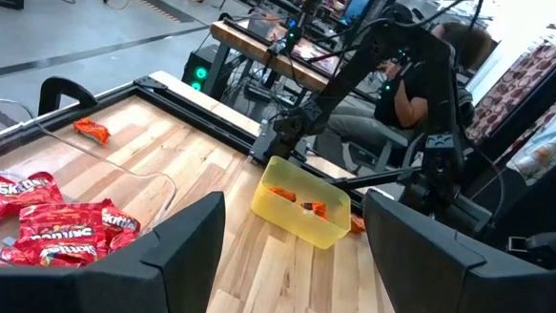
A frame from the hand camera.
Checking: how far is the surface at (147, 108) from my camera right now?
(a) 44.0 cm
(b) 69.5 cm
(b)
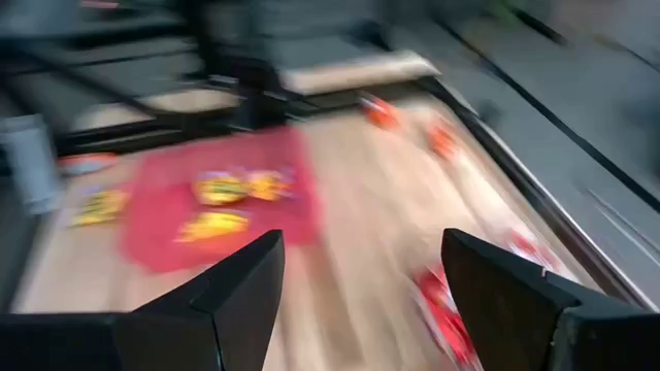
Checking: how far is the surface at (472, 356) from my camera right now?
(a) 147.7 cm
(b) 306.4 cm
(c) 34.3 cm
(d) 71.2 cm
(c)
